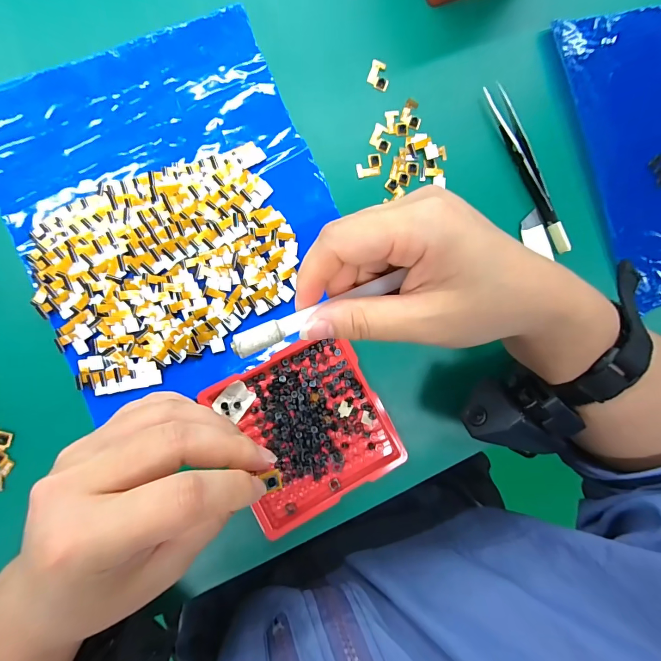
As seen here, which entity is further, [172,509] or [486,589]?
[486,589]

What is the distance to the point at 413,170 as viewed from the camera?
25.1 centimetres

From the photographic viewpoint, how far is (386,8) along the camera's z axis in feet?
0.853

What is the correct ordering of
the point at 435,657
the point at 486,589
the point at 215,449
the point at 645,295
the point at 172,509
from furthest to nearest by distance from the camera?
the point at 645,295
the point at 486,589
the point at 435,657
the point at 215,449
the point at 172,509

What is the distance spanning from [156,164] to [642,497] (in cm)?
36.2

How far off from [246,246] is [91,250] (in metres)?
0.096

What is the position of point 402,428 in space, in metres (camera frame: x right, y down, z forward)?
(0.049, 0.067, 0.246)

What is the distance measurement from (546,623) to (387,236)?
0.219 metres

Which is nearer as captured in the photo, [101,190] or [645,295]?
[101,190]

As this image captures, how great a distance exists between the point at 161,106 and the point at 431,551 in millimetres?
362

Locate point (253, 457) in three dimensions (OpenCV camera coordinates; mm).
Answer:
(-33, 55, 157)

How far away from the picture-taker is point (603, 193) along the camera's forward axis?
10.24 inches

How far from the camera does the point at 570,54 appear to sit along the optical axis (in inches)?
10.47

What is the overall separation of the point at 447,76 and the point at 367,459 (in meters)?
0.273

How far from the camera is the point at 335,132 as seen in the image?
24.9 cm

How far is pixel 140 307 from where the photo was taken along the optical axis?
0.227 meters

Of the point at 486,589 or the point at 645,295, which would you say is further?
the point at 645,295

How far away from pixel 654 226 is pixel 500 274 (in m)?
0.224

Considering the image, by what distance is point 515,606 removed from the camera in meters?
0.205

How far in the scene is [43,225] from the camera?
225mm

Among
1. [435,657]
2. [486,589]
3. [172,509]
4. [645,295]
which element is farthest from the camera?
[645,295]

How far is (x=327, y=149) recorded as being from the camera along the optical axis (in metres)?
0.247

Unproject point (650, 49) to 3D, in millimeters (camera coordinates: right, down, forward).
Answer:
(243, -213, 274)
